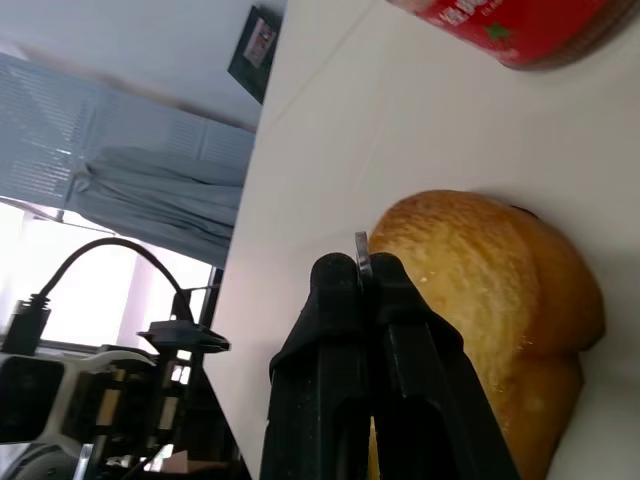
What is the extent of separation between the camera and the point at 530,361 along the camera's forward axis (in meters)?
0.107

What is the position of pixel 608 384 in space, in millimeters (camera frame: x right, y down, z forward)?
(75, 37, 100)

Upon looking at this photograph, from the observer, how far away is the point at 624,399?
0.313ft

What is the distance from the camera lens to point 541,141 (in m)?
0.137

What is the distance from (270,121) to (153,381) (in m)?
0.455

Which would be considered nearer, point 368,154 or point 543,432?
point 543,432

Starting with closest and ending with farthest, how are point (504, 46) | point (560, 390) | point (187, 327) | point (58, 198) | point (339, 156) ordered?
point (560, 390)
point (504, 46)
point (187, 327)
point (339, 156)
point (58, 198)

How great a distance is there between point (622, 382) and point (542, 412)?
2.0 centimetres

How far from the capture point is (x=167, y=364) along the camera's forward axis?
266 mm

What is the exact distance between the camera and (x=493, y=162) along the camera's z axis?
156mm

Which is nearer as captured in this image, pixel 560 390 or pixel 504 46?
pixel 560 390

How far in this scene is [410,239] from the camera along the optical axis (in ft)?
0.533

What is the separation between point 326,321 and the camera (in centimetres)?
6.9

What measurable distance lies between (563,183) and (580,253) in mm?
24

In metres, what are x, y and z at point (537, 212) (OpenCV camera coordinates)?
(0.075, -0.009, 0.131)

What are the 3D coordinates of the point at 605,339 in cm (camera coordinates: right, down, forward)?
(7.7, 2.6, 10.3)

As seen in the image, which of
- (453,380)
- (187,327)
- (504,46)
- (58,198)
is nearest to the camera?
(453,380)

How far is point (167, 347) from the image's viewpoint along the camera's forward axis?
236 mm

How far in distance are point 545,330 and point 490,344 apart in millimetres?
15

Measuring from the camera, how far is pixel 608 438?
9.6 centimetres

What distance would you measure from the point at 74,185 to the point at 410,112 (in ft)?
4.569

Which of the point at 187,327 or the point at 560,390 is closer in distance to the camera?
the point at 560,390

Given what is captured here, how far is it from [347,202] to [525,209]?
150 millimetres
